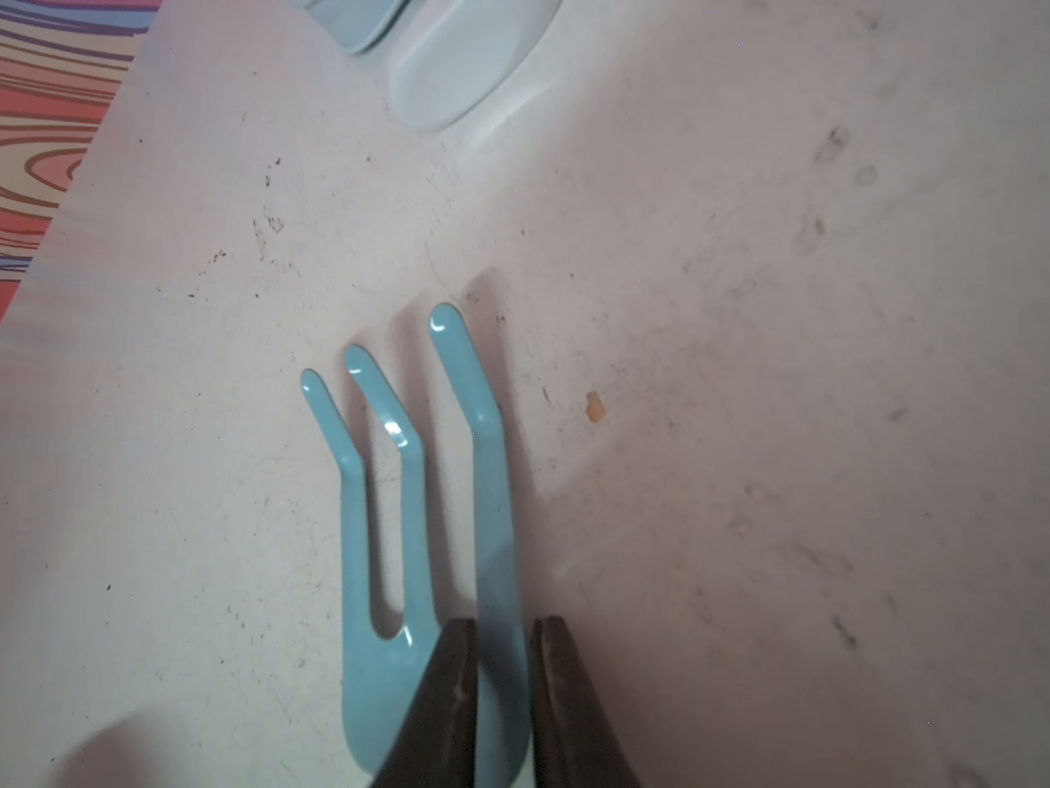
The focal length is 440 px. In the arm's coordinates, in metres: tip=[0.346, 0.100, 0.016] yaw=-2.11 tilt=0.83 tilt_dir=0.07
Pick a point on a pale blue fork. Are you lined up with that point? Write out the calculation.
Pale blue fork: at (384, 666)
Going straight down, the gripper lands at: (523, 643)
Gap right in the picture ≈ -0.045 m
Gap up in the picture ≈ -0.013 m
Picture right, in the arm's axes = (cos(yaw), sin(yaw)) = (cos(-2.11), sin(-2.11)) = (-0.513, -0.858)
Picture up, in the arm's axes = (-sin(yaw), cos(yaw)) = (0.858, -0.513)
Move = gap right × picture right + gap up × picture up = -0.045 × (-0.513, -0.858) + (-0.013) × (0.858, -0.513) = (0.012, 0.045) m
Target = tip + move = (0.346, 0.100) + (0.012, 0.045) = (0.358, 0.145) m
Distance to move = √(0.012² + 0.045²) = 0.047 m
Lined up (within 0.02 m)? 0.047 ≥ 0.02, so no
